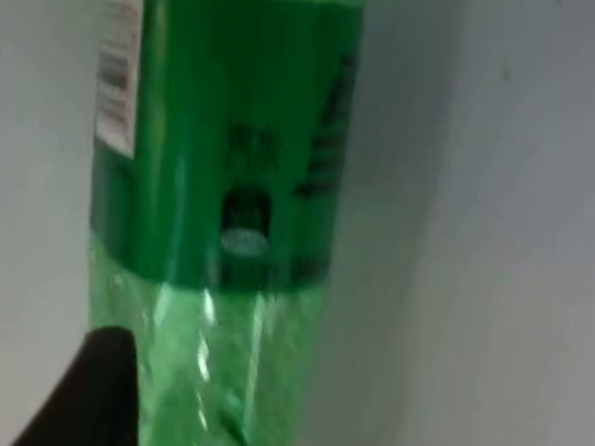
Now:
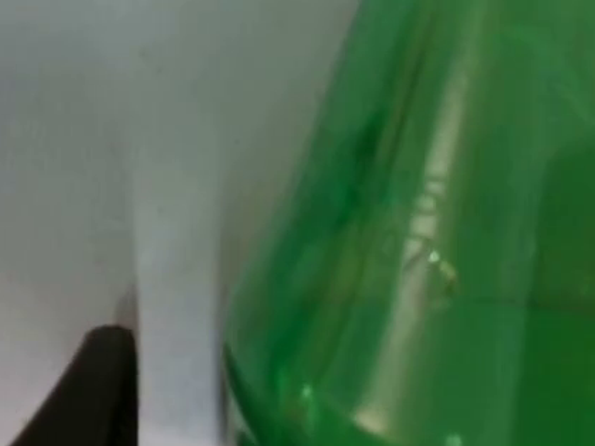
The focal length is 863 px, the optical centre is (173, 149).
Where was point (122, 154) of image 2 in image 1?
out of view
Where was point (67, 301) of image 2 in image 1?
[54, 11]
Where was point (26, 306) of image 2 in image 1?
[31, 11]
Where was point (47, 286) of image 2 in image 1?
[44, 1]
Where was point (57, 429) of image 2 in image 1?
on the gripper
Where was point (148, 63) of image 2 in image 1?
out of view
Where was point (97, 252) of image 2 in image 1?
out of view
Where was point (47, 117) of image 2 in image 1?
out of view
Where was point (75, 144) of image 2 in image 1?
out of view
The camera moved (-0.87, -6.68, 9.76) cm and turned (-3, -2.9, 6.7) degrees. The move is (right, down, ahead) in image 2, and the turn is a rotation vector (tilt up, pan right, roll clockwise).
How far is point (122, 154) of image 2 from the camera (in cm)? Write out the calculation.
In image 1: out of view, so can't triangulate
Depth by eye ≈ 12.1 cm
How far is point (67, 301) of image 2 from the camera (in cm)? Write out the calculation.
In image 1: (54, 11)
Lens distortion: small
Without the rotation = (54, 11) rotated by (3, 2.9, -6.7) degrees = (79, -22)
Disparity in y = -22 - 301 = -323 px
Pixels from centre = -22 - 149 = -171 px
Depth = (focal length · move down - pixels from centre · move ahead) / disparity = (863 · (-6.68) - (-171) · 9.76) / (-323) = (-5764.84 - (-1668.96)) / (-323) = -4095.88 / (-323) = 12.7 cm
